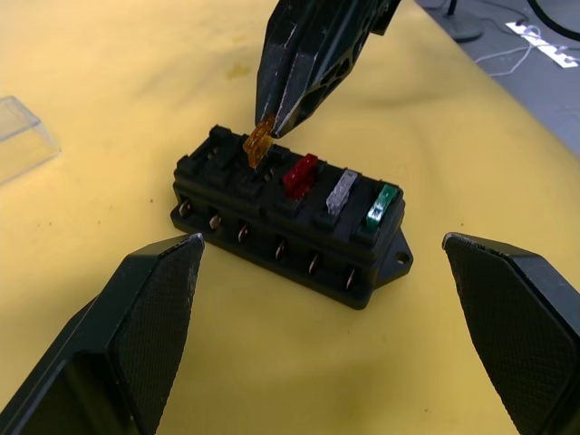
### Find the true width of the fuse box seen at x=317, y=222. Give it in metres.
about 0.050 metres

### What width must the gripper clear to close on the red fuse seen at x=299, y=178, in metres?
about 0.011 metres

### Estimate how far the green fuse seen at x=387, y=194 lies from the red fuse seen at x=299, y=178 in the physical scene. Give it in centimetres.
about 3.4 centimetres

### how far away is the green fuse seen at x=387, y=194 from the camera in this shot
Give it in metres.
about 0.134 metres

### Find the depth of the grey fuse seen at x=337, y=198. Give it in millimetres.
about 135 millimetres

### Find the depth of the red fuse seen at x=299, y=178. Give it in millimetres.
about 140 millimetres

